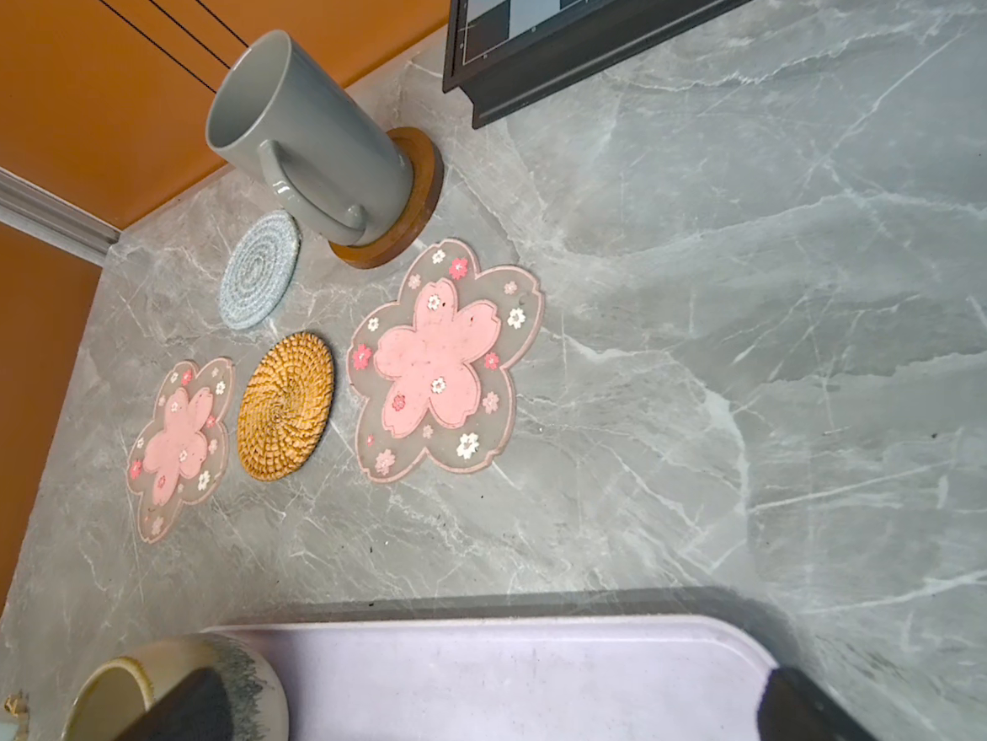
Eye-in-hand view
(1) Seen from the camera, would moving leftward make the gripper's sideways miss of the grey mug located at column 289, row 129 worse?
Solution: no
(2) Right or left: which direction should I push the white speckled mug located at column 143, row 673 to close its gap with the photo's centre line?
Solution: right
(3) In pixel coordinates where y counts downward from the top row, which of the grey mug located at column 289, row 129 or the white speckled mug located at column 143, row 673 has the smaller y value?
Solution: the grey mug
